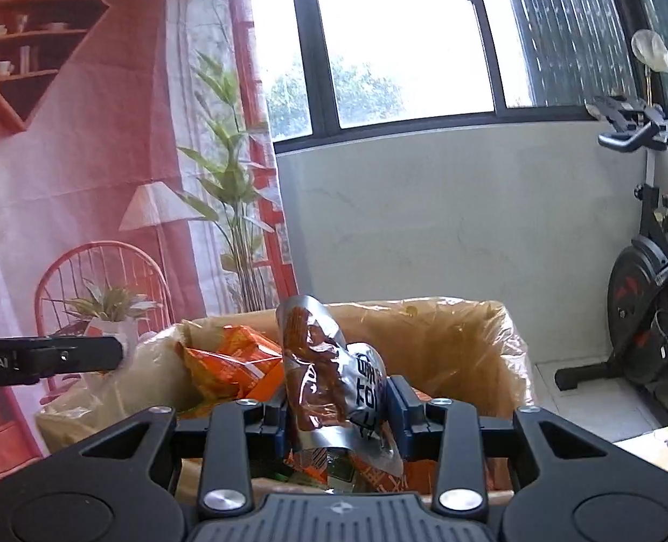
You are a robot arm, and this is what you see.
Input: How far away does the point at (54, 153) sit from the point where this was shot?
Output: 0.78 metres.
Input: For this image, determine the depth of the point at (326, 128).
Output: 1.59 metres.
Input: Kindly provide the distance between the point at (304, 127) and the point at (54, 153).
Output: 1.06 metres.
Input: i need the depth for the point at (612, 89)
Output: 1.27 metres.
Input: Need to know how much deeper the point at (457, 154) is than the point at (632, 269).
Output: 0.35 metres.
